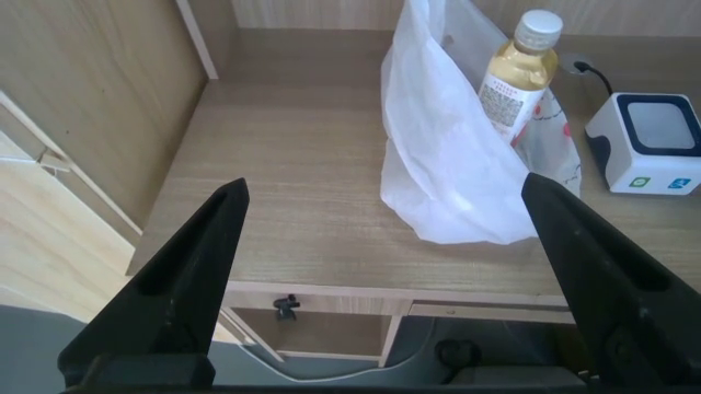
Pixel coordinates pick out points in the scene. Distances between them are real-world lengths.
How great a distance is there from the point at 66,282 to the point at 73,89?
1.595ft

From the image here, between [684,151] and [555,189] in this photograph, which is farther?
[684,151]

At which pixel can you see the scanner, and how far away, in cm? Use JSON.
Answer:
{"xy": [648, 137], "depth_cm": 40.2}

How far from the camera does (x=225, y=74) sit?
0.56 meters

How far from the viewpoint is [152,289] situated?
8.3 cm

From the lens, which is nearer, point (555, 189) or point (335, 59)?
point (555, 189)

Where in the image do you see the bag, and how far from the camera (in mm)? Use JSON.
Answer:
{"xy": [449, 142], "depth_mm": 349}

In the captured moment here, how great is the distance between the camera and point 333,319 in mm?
921

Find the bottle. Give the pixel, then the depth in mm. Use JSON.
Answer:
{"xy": [515, 71], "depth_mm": 351}

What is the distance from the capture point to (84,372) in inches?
2.60

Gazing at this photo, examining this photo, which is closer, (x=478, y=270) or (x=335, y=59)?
(x=478, y=270)

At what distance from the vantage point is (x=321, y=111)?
51.1cm

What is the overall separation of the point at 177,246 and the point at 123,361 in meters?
0.03

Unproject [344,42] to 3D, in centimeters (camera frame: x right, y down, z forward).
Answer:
(-0.4, -27.2, 60.5)

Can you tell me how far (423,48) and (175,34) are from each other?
0.33 meters

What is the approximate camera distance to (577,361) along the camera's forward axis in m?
0.91

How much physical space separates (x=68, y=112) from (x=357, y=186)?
0.30 metres

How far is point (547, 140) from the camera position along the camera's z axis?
0.43 m

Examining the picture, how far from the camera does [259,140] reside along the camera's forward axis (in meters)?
0.48

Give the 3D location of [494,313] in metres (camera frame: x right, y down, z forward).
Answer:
(0.191, 0.141, 0.470)
